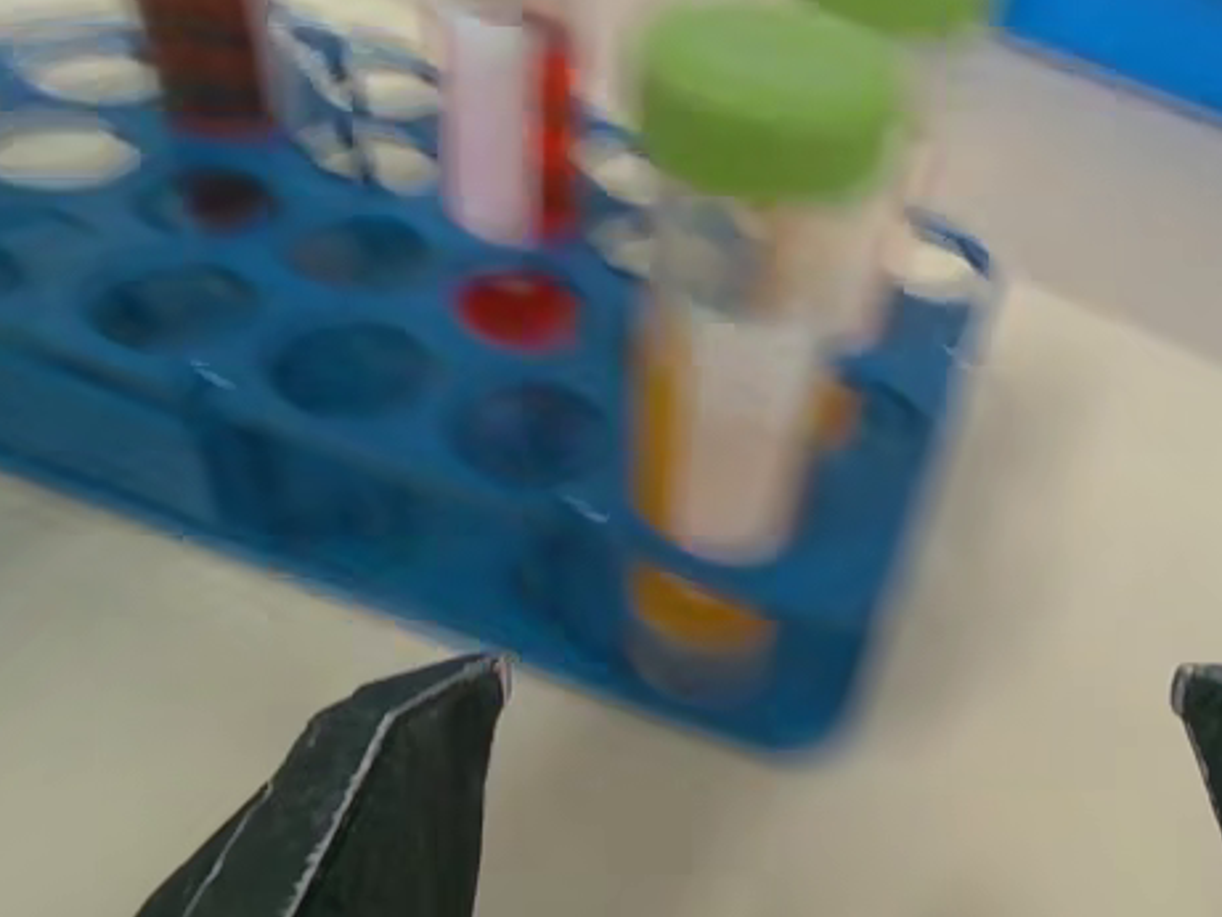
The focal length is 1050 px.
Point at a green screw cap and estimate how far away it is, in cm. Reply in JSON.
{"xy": [767, 102], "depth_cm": 12.2}
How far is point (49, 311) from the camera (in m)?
0.184
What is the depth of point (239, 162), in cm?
22.4
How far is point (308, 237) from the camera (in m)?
0.213
